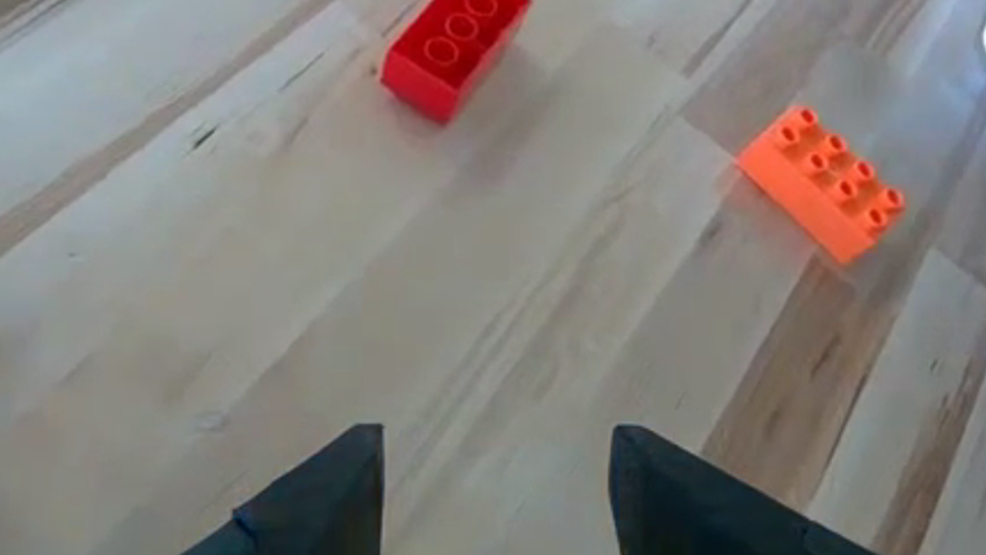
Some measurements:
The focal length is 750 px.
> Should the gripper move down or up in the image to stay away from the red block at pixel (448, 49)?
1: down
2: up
1
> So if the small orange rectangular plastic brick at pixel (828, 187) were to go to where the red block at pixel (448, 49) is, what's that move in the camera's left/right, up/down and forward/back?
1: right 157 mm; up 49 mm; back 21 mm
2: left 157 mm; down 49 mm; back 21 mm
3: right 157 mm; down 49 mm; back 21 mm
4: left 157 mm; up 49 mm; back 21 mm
4
